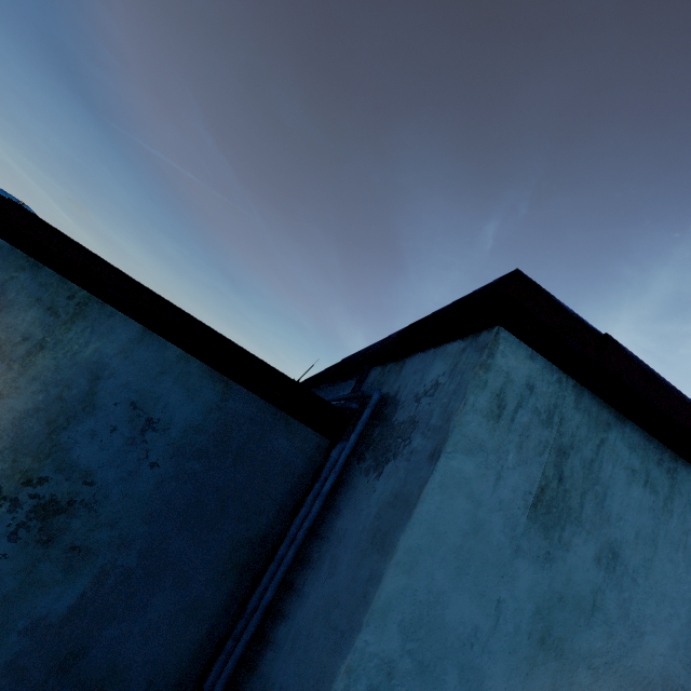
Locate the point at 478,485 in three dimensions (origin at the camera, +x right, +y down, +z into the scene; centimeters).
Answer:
(58, 61, 150)

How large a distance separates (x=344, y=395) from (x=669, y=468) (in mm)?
2148

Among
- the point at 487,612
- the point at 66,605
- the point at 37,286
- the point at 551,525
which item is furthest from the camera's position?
the point at 37,286

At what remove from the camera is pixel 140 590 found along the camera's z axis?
2.40 metres

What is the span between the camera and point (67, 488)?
239 cm

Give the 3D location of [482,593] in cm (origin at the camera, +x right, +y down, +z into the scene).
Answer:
(56, 102, 142)

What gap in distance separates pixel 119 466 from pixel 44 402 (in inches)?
27.1

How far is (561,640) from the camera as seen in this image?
1.48m

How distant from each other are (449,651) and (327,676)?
0.48 meters

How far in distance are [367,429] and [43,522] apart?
227 centimetres

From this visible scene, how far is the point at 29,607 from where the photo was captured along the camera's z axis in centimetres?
222

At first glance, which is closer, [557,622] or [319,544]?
[557,622]

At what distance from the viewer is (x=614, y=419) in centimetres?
179

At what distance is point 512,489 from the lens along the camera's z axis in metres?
1.55

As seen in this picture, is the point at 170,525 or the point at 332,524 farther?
the point at 170,525

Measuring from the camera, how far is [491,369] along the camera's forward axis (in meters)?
1.63

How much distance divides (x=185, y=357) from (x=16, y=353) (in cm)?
110

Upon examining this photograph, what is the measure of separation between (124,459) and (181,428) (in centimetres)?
42

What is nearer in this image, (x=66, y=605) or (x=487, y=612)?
(x=487, y=612)

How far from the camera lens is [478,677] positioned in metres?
1.36

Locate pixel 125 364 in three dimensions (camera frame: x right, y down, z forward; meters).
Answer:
(-1.67, 0.14, 2.63)

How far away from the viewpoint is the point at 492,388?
1615mm

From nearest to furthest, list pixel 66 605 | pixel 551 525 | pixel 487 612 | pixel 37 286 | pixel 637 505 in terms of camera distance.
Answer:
pixel 487 612
pixel 551 525
pixel 637 505
pixel 66 605
pixel 37 286
